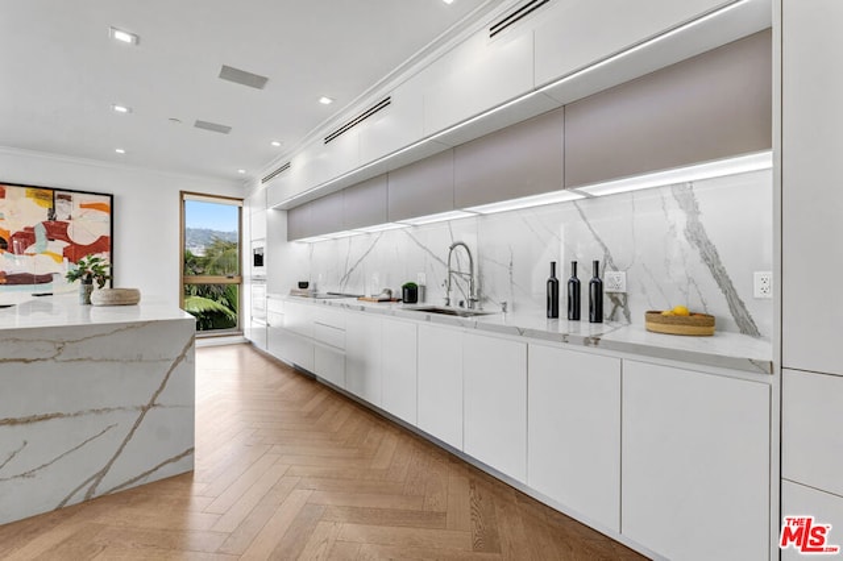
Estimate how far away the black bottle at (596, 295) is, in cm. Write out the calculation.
Endpoints: (596, 260), (596, 323)
True size ~ 32.6 cm
Apparent size = 323 - 260 = 63 px
Focal length ~ 380 px
Distance from the camera = focal length * true size / apparent size = 380 * 32.6 / 63 = 196.6 cm
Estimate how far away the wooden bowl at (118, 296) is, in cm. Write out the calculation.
Endpoints: (91, 296), (140, 296)
True size ~ 36.7 cm
Apparent size = 140 - 91 = 49 px
Distance from the camera = focal length * true size / apparent size = 380 * 36.7 / 49 = 284.6 cm
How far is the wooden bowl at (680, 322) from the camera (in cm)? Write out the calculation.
Endpoints: (644, 322), (715, 325)
True size ~ 28.5 cm
Apparent size = sqrt((715 - 644)**2 + (325 - 322)**2) = 71 px
Distance from the camera = focal length * true size / apparent size = 380 * 28.5 / 71 = 152.5 cm
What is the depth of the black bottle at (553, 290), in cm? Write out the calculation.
Endpoints: (552, 261), (552, 319)
True size ~ 32.4 cm
Apparent size = 319 - 261 = 58 px
Distance from the camera = focal length * true size / apparent size = 380 * 32.4 / 58 = 212.3 cm
